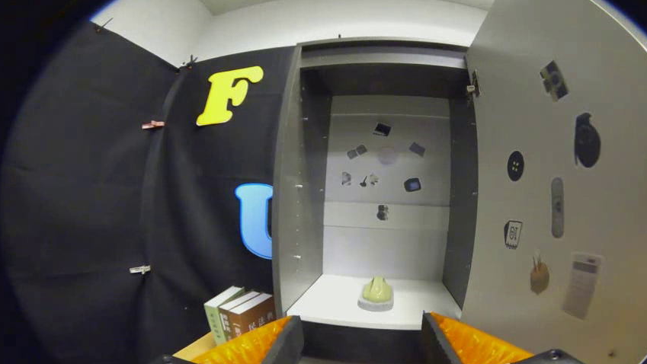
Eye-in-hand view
the grey cabinet near (x=296, y=183) observed depth ... 50.3 cm
the white shelf near (x=334, y=305) observed depth ... 45.5 cm
the surface at (x=209, y=161) observed depth ... 95.7 cm
the surface at (x=245, y=254) observed depth ... 89.5 cm
the surface at (x=315, y=304) observed depth ... 45.6 cm
the surface at (x=277, y=149) observed depth ... 44.0 cm
the surface at (x=245, y=46) depth estimate ... 107.0 cm
